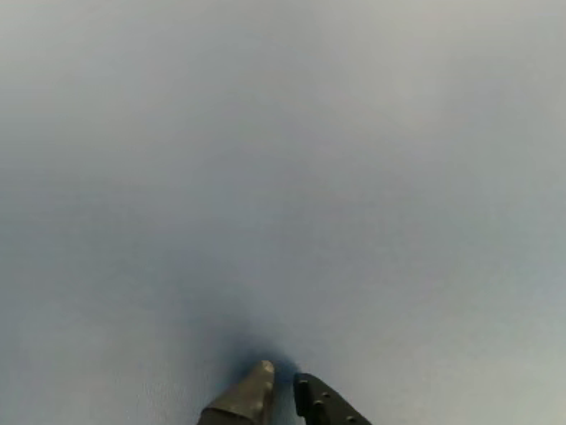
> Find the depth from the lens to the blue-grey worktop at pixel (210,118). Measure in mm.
roughly 119 millimetres
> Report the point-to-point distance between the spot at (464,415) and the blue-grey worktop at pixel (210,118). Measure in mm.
roughly 131 millimetres
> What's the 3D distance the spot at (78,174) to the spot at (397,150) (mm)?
roughly 106 millimetres
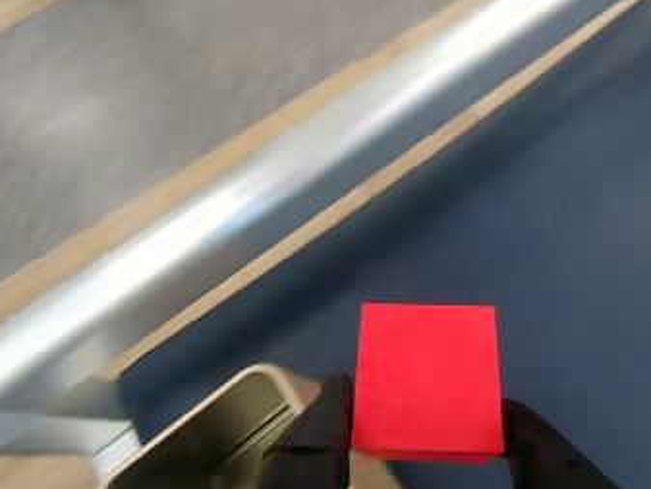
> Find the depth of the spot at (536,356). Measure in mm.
roughly 208 millimetres
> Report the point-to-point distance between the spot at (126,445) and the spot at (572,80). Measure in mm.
roughly 290 millimetres
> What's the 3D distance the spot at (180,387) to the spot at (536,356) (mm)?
roughly 171 millimetres
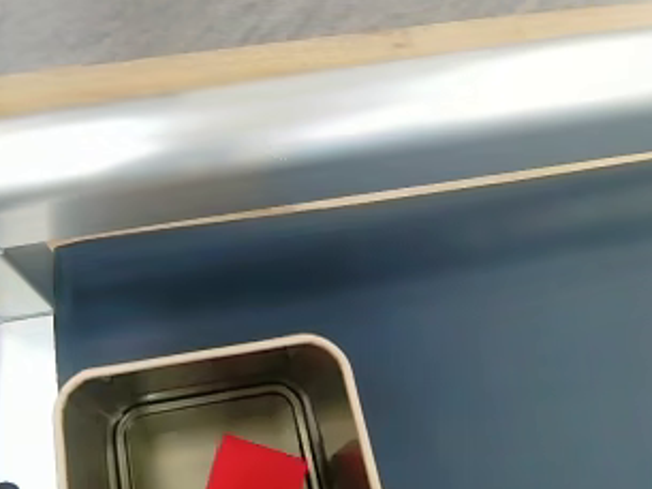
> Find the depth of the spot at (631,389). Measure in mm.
roughly 215 millimetres
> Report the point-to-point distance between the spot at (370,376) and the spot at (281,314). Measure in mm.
roughly 39 millimetres
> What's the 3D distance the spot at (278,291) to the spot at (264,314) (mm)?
roughly 11 millimetres
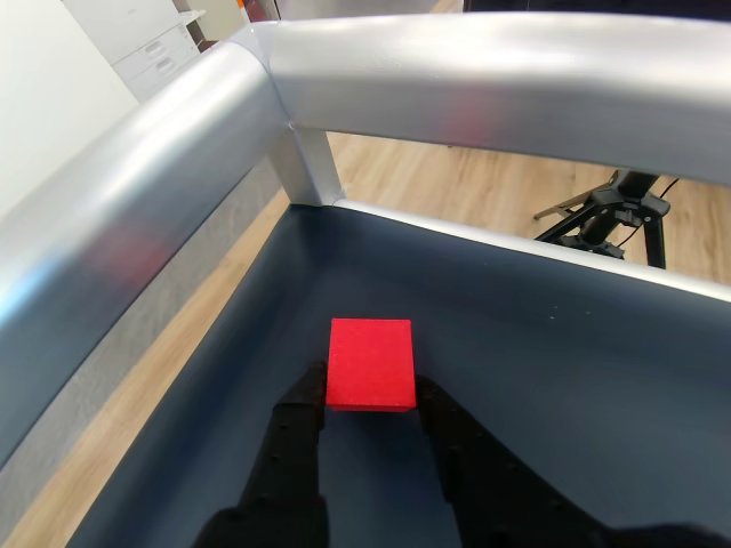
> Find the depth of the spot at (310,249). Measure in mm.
roughly 195 millimetres
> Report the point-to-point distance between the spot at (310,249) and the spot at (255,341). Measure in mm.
roughly 69 millimetres
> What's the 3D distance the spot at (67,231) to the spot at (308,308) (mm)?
roughly 111 millimetres
